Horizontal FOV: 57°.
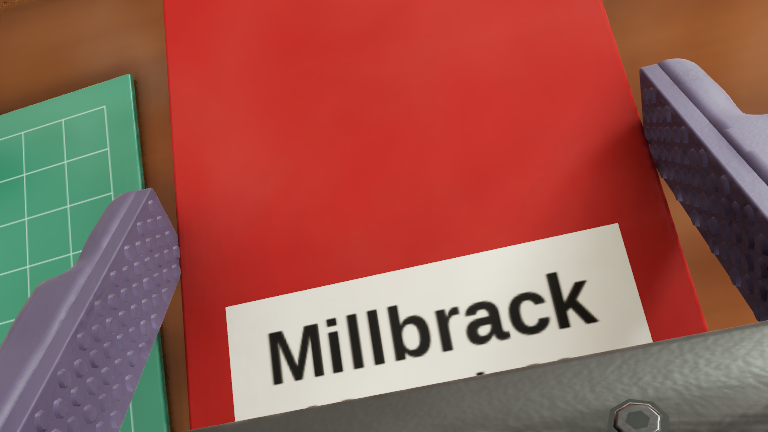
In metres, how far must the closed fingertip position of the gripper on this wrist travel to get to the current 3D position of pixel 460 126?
0.02

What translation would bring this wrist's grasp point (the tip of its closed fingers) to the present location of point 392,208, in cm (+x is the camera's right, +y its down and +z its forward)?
(-0.1, 0.9, -0.1)

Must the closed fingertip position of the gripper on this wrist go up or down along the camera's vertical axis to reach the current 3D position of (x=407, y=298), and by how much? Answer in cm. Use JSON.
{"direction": "down", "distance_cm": 2.7}

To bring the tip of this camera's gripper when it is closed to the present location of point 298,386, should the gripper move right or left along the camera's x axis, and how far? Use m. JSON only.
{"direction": "left", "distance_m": 0.020}

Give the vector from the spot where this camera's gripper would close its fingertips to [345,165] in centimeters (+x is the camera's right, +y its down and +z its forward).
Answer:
(-1.1, -0.1, 0.4)

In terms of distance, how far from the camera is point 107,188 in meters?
0.24

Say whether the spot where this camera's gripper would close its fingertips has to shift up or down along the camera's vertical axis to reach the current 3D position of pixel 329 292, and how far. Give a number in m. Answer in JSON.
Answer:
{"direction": "down", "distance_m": 0.026}

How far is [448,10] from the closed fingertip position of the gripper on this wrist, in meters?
0.04

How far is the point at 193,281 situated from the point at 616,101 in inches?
3.92

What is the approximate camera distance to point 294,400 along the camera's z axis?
0.468 feet

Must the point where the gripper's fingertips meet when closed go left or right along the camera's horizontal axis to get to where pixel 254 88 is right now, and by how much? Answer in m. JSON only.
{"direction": "left", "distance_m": 0.033}

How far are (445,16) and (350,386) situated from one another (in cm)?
8.6

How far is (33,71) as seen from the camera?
0.861 feet

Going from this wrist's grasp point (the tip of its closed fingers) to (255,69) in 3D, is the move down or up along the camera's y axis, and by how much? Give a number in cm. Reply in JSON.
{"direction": "up", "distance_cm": 2.5}

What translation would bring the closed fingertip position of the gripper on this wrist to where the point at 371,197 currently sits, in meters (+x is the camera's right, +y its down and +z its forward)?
(-0.005, 0.006, 0.001)

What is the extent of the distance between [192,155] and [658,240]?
105 mm

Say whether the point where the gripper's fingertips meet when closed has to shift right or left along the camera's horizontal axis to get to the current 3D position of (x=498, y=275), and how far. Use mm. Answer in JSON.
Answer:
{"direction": "right", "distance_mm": 21}

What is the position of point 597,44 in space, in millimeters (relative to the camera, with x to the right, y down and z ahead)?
(47, -37, 153)

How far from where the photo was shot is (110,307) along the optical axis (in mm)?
127

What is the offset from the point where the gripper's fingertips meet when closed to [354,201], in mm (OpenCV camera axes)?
(-9, 7, 1)
